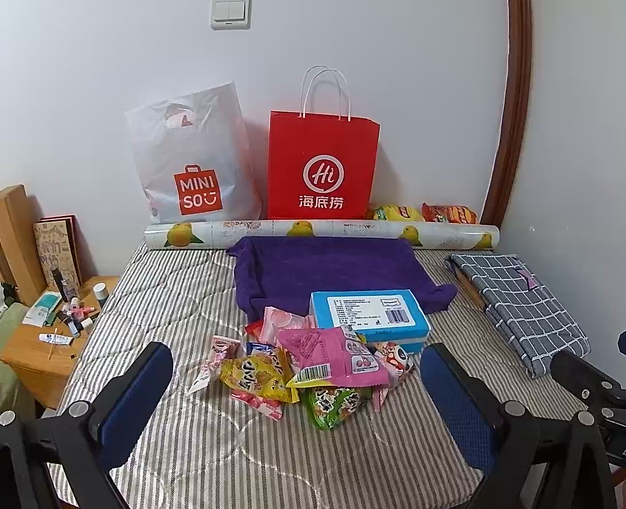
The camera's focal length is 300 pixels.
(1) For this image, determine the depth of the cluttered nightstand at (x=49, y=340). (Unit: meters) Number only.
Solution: 0.485
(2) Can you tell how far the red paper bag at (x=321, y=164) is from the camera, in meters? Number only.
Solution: 0.592
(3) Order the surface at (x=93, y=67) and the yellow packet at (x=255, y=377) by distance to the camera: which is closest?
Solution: yellow packet at (x=255, y=377)
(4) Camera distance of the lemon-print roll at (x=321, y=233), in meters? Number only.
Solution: 0.612
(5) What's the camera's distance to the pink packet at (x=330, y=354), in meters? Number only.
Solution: 0.288
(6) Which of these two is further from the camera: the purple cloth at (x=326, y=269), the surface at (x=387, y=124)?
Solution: surface at (x=387, y=124)
